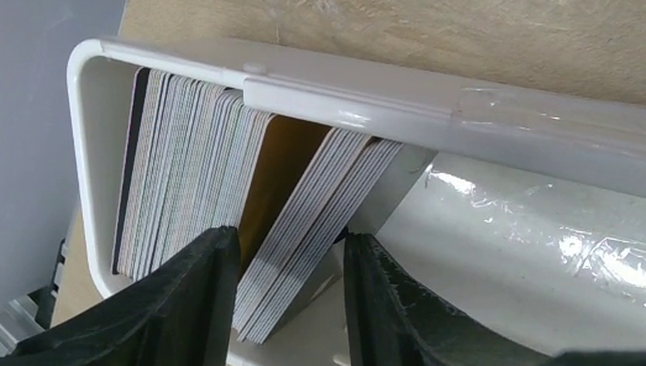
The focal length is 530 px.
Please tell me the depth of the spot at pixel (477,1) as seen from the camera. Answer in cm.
16 cm.
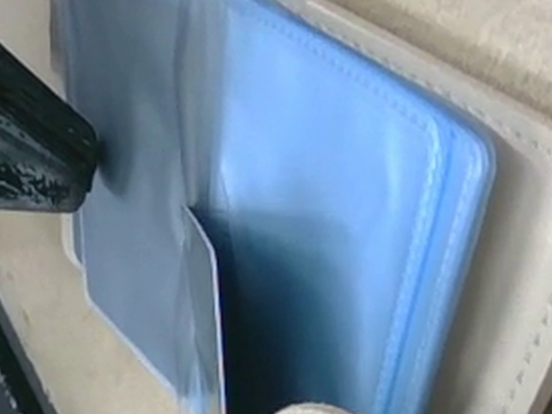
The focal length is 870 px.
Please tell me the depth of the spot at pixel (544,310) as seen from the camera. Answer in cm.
10 cm.
